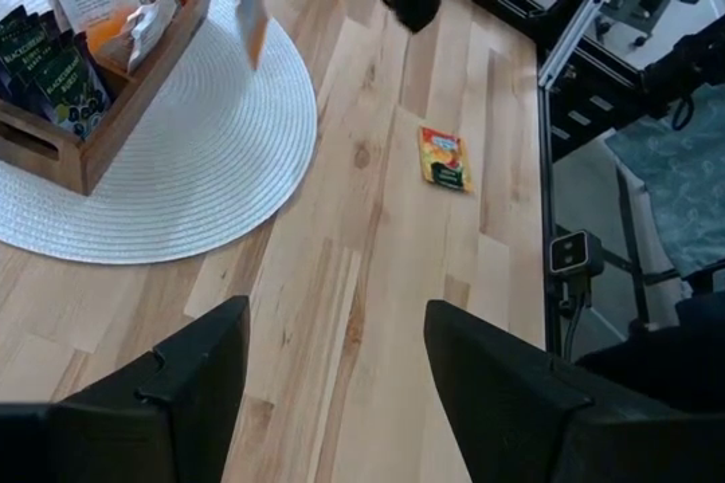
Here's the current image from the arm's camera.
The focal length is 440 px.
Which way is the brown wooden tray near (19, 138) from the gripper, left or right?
left

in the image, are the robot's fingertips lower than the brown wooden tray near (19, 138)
yes

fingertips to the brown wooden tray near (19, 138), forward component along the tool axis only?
19.6 cm

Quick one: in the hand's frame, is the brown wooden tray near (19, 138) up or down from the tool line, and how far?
2.4 cm up

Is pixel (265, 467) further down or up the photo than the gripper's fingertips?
down

